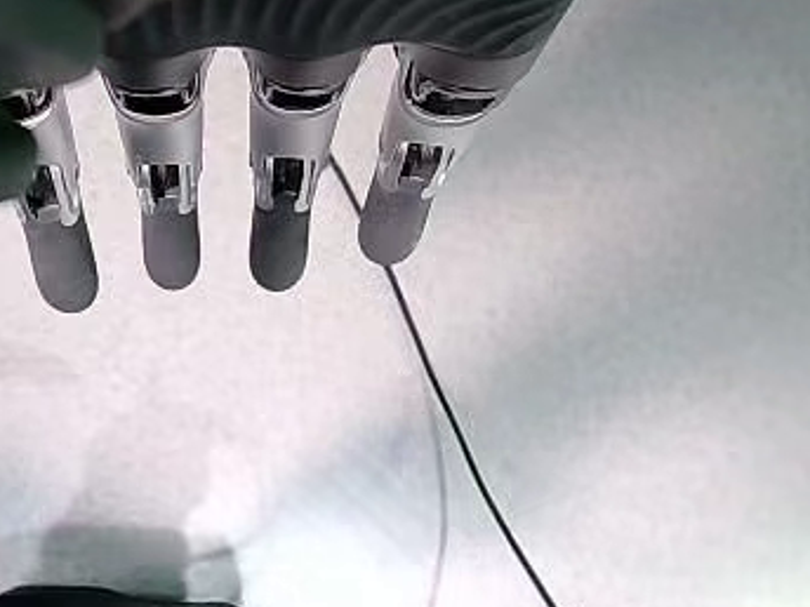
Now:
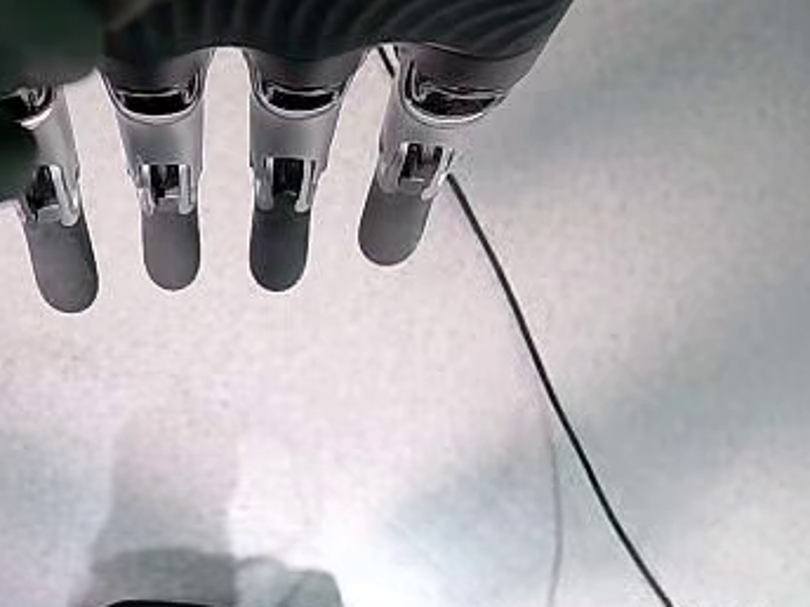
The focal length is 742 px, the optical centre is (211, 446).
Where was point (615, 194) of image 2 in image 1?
[490, 174]
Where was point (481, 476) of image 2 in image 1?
[367, 450]
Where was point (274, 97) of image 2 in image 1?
on the gripper
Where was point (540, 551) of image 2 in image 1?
[425, 523]
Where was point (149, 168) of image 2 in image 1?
on the gripper
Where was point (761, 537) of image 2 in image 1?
[631, 501]
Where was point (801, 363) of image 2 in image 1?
[666, 334]
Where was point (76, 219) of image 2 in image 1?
on the gripper
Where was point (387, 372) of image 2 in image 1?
[275, 351]
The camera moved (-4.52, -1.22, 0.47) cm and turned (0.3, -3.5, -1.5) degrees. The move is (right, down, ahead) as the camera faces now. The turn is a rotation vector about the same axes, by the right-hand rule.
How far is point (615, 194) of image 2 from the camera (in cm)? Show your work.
In image 1: (490, 174)
Lens distortion: small
Without the rotation = (490, 174) rotated by (-0.3, 3.5, 1.5) degrees = (550, 180)
Disparity in x = 550 - 615 = -65 px
Pixels from centre = 550 - 211 = 339 px
Depth = (focal length * move right - pixels from centre * move ahead) / disparity = (742 * (-4.52) - 339 * 0.47) / (-65) = (-3353.84 - 159.33) / (-65) = -3513.17 / (-65) = 54.0 cm
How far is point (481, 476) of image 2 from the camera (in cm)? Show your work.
In image 1: (367, 450)
Lens distortion: small
Without the rotation = (367, 450) rotated by (-0.3, 3.5, 1.5) degrees = (415, 459)
Disparity in x = 415 - 481 = -66 px
Pixels from centre = 415 - 211 = 204 px
Depth = (focal length * move right - pixels from centre * move ahead) / disparity = (742 * (-4.52) - 204 * 0.47) / (-66) = (-3353.84 - 95.88) / (-66) = -3449.72 / (-66) = 52.3 cm
